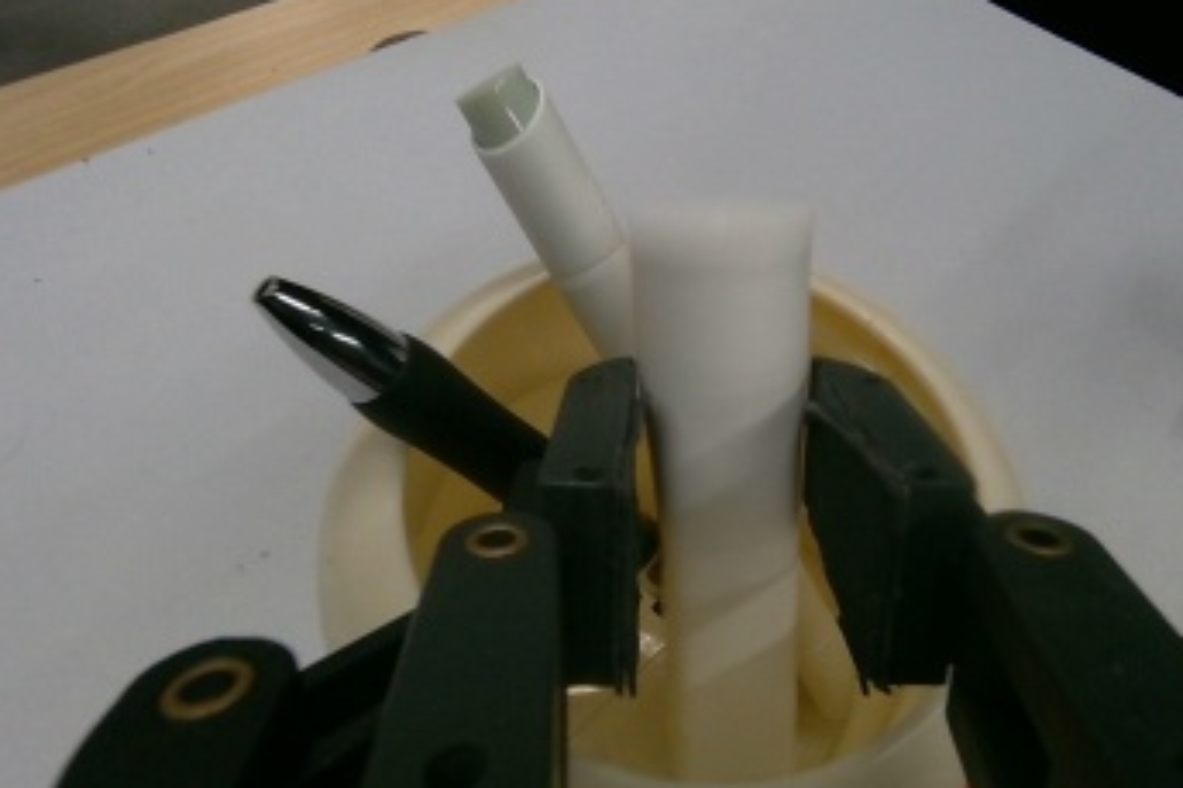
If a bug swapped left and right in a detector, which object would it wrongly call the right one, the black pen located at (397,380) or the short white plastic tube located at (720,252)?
the black pen
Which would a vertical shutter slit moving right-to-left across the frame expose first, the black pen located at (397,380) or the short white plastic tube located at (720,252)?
the short white plastic tube
